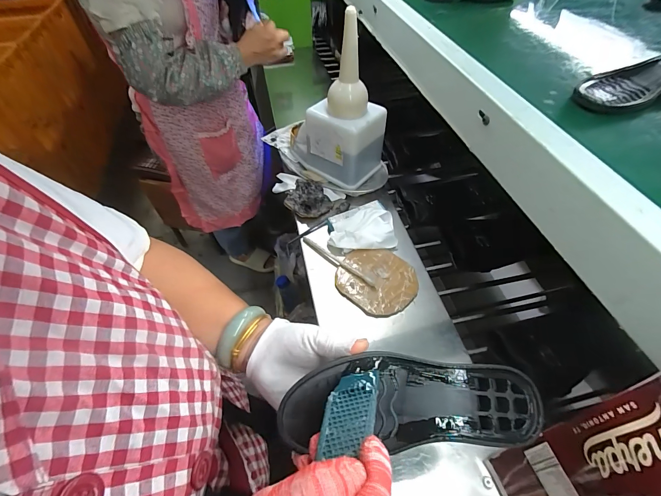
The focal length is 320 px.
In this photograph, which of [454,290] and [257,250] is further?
[257,250]

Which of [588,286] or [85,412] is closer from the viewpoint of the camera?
[85,412]

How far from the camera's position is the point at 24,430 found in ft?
0.56

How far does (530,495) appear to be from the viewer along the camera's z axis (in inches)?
14.87

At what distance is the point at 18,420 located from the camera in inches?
6.58

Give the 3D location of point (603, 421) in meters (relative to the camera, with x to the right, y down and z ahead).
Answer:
(0.245, 0.156, 0.288)

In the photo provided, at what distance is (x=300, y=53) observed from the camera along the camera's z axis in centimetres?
139.6

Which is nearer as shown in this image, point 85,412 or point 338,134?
point 85,412

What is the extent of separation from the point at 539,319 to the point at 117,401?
66.4 centimetres

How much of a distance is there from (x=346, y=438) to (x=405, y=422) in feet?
0.23

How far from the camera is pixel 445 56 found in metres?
0.52

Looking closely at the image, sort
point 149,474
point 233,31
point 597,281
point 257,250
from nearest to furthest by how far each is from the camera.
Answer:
point 149,474 < point 597,281 < point 233,31 < point 257,250

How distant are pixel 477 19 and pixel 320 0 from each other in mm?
774

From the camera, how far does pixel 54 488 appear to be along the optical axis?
0.17m

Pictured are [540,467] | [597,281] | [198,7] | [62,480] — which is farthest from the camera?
[198,7]

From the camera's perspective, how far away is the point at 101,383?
0.20 metres

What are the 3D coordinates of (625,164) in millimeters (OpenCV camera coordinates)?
(326, -92, 353)

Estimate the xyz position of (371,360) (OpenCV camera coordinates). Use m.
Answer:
(0.035, 0.097, 0.275)

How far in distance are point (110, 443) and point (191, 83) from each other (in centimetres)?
74.1

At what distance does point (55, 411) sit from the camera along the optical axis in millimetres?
178

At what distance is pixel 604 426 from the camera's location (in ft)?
0.94

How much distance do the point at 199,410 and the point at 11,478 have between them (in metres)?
0.11

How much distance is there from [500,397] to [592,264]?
0.17 meters
